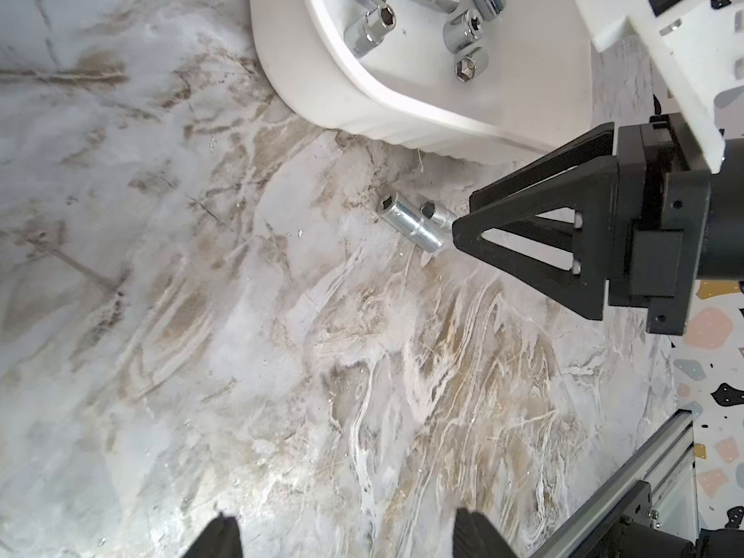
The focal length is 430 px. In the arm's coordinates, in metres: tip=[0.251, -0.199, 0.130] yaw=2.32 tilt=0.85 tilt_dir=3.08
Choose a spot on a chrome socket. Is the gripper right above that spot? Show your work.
Chrome socket: pixel (409, 219)
Spot straight below the gripper: (178, 436)
Offset right in the image ≈ 0.126 m
Offset up in the image ≈ 0.104 m
Image right, in the arm's axes = (cos(yaw), sin(yaw)) = (cos(2.32), sin(2.32)) = (-0.681, 0.732)
Image up, in the arm's axes = (-sin(yaw), cos(yaw)) = (-0.732, -0.681)
Move = offset right · image right + offset up · image up = 0.126 · (-0.681, 0.732) + 0.104 · (-0.732, -0.681) = (-0.162, 0.021) m
Goal = tip + move = (0.251, -0.199) + (-0.162, 0.021) = (0.089, -0.178) m
Distance to move = √((-0.162)² + 0.021²) = 0.163 m
Lined up (within 0.02 m)? 0.163 ≥ 0.02, so no
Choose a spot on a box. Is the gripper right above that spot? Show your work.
Box: pixel (341, 102)
Spot straight below the gripper: (178, 436)
Offset right in the image ≈ 0.052 m
Offset up in the image ≈ 0.137 m
Image right, in the arm's axes = (cos(yaw), sin(yaw)) = (cos(2.32), sin(2.32)) = (-0.681, 0.732)
Image up, in the arm's axes = (-sin(yaw), cos(yaw)) = (-0.732, -0.681)
Move = offset right · image right + offset up · image up = 0.052 · (-0.681, 0.732) + 0.137 · (-0.732, -0.681) = (-0.136, -0.055) m
Goal = tip + move = (0.251, -0.199) + (-0.136, -0.055) = (0.115, -0.254) m
Distance to move = √((-0.136)² + (-0.055)²) = 0.147 m
Lined up (within 0.02 m)? 0.147 ≥ 0.02, so no
